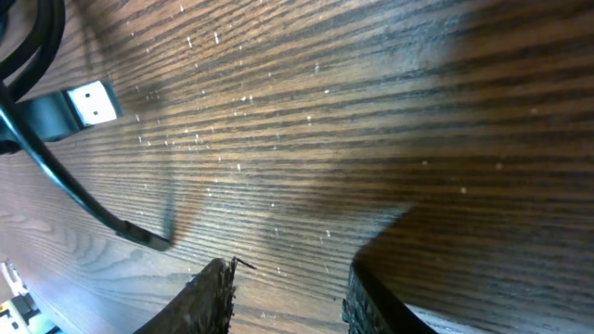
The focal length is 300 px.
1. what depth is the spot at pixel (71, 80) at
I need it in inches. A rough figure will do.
Roughly 6 in.
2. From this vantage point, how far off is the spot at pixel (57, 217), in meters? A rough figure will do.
0.27 m or so.
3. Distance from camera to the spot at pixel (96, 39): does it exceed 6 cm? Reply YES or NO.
YES.
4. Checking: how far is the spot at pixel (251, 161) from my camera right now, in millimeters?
I'd estimate 104 mm.
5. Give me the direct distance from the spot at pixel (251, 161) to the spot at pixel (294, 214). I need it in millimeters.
That's roughly 23 mm.
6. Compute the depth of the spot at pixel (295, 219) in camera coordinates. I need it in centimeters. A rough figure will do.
About 10 cm.
